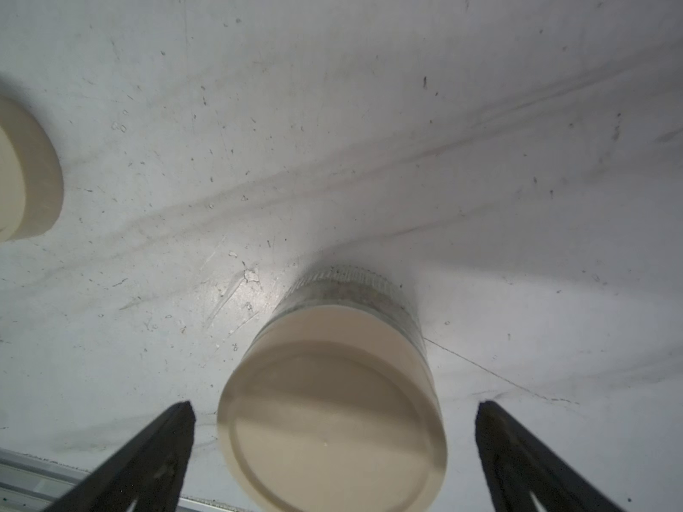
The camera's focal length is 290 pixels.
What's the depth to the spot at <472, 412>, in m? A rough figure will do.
about 0.17 metres
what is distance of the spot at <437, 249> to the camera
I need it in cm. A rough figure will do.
about 15 centimetres
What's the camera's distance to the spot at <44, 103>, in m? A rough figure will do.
about 0.15 metres
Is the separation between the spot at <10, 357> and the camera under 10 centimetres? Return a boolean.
false
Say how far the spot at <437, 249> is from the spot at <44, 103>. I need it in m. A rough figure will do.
about 0.23 metres
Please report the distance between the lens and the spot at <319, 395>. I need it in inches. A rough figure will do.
about 4 inches
